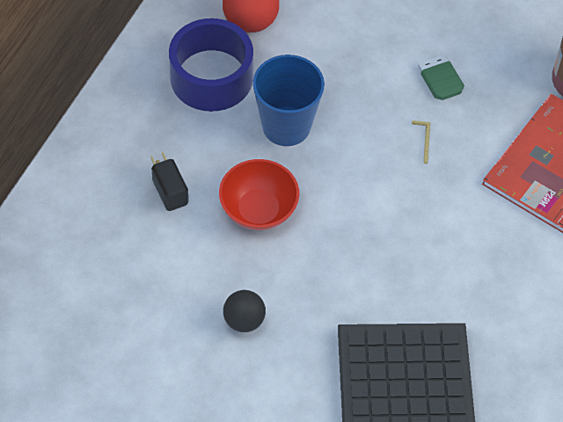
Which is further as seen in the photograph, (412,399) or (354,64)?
(354,64)

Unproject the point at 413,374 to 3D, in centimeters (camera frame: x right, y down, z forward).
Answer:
(13.1, 16.3, 153.1)

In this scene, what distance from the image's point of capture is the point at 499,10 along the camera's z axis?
5.886 ft

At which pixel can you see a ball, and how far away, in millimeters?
(244, 310), 1536 millimeters

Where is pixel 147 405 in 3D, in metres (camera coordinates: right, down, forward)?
(-0.133, 0.193, 1.524)

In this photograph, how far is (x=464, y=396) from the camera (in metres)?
1.523

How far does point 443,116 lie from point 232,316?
14.06 inches

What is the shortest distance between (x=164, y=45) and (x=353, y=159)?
26.0cm

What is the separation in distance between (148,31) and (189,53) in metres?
0.061

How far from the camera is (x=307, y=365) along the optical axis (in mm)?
1552

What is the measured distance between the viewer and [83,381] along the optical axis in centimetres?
153.6

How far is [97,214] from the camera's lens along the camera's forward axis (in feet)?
5.370

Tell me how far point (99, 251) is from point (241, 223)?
152mm

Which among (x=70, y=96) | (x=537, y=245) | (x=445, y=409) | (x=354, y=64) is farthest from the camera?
(x=70, y=96)

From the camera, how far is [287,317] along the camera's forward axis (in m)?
1.579

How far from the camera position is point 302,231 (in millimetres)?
1633

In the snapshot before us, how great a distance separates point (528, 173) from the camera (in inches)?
65.62

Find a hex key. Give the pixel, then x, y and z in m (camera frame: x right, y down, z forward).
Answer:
(426, 138), at (0.159, -0.080, 1.693)

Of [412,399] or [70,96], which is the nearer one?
[412,399]
